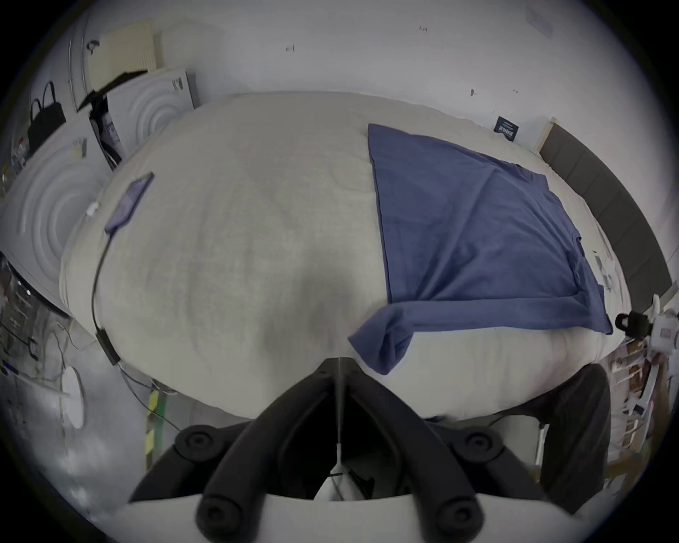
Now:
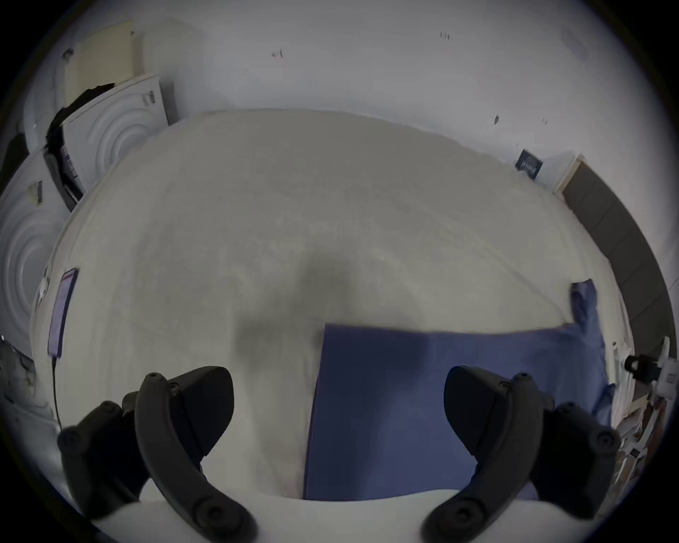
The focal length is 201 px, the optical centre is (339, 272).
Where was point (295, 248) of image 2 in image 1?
[328, 139]
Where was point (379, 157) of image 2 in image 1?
[364, 119]
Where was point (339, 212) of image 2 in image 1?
[346, 132]
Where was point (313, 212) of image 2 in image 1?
[334, 132]
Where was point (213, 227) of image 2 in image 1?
[284, 136]
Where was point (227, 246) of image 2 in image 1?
[295, 139]
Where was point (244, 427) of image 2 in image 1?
[308, 179]
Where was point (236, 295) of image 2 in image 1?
[303, 149]
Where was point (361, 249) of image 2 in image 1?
[358, 140]
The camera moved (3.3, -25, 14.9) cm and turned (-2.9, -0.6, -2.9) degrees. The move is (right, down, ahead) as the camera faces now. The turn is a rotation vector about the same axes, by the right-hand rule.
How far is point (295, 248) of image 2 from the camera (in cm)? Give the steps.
Match in image 1: (328, 139)
Lens distortion: too large to triangulate
Depth by eye: about 16.8 cm
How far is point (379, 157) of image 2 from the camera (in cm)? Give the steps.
Match in image 1: (364, 119)
Lens distortion: too large to triangulate
Depth by eye: about 25.0 cm
